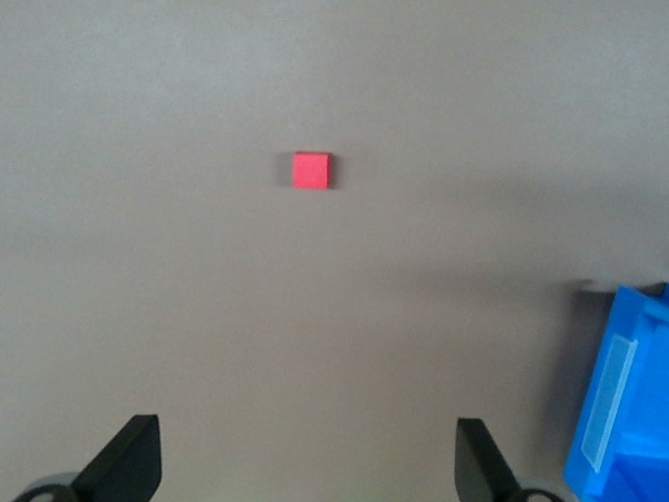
<question>camera to the red cube @ <310, 169> distance pls
Report lengths in inches.</question>
<answer>Approximately 20.0 in.</answer>
<question>Report the depth value at the surface at <445, 261>. Report lengths in inches.</question>
<answer>Approximately 21.0 in.</answer>
<question>In this picture, how far from the camera is the surface at <418, 90>? Report lengths in inches.</question>
<answer>Approximately 19.4 in.</answer>
<question>Tell me the distance from the camera to the surface at <38, 322>. Report lengths in inches.</question>
<answer>Approximately 23.3 in.</answer>
<question>please estimate depth for the surface at <508, 448>
Report lengths in inches.</question>
<answer>Approximately 22.9 in.</answer>
<question>Looking at this photo, what's the depth of the surface at <527, 107>? Report lengths in inches.</question>
<answer>Approximately 19.3 in.</answer>
<question>How far is the surface at <171, 157> from where the picture was taken? Report lengths in inches.</question>
<answer>Approximately 20.8 in.</answer>
